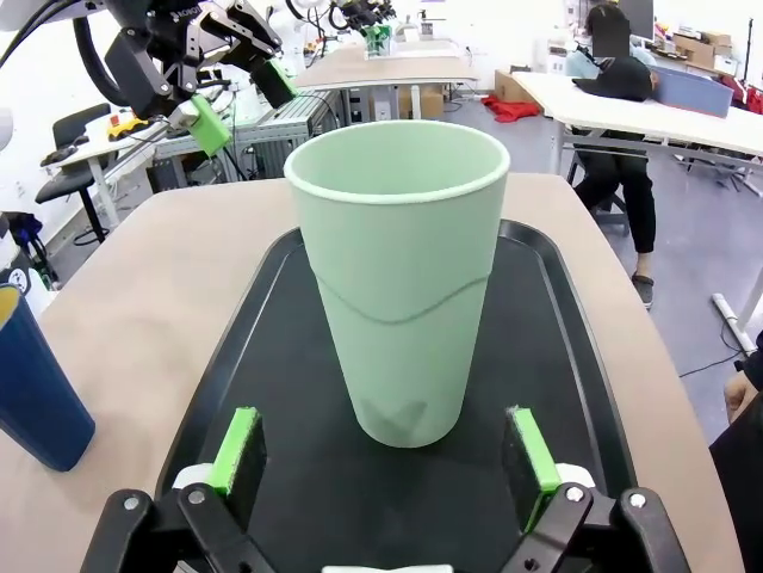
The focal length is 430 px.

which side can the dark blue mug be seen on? left
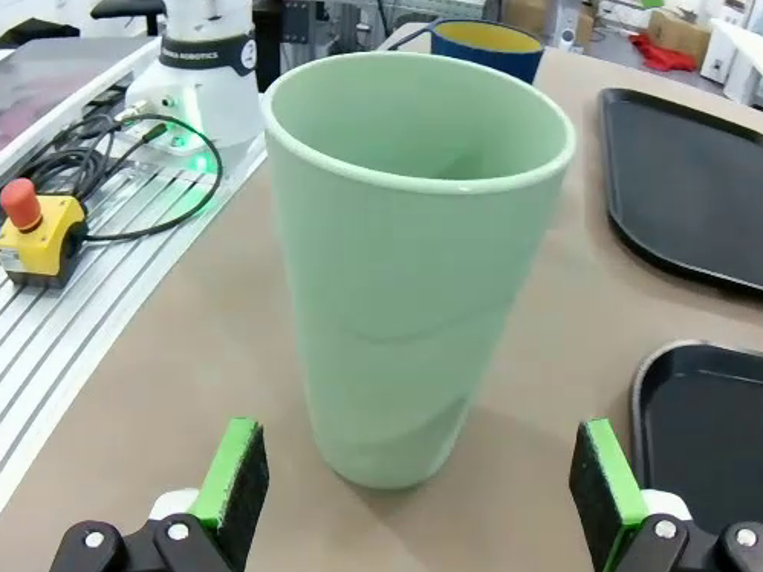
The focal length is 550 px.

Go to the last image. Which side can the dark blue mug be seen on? right
